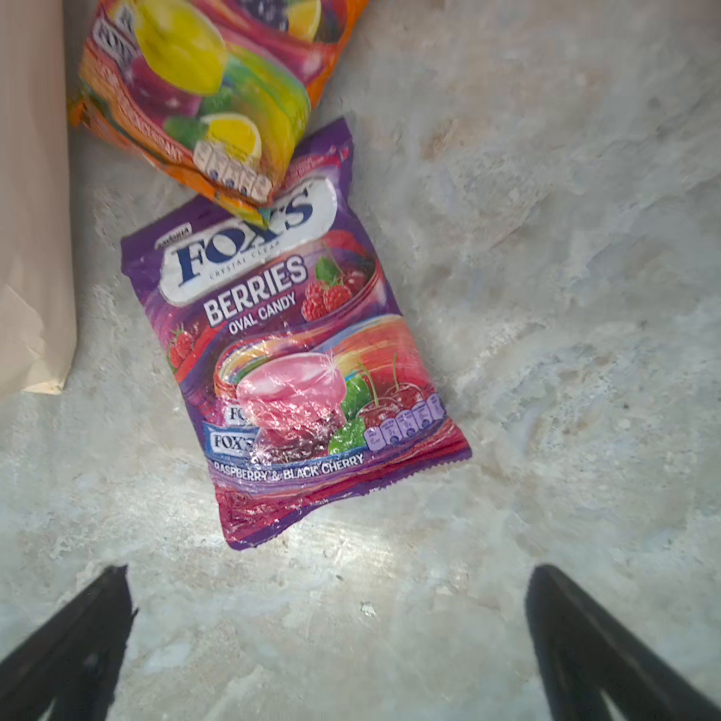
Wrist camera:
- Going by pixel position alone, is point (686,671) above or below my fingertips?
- below
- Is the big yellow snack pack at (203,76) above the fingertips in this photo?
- yes
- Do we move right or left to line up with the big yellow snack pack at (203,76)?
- left
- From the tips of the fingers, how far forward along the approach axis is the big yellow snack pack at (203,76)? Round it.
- 16 cm
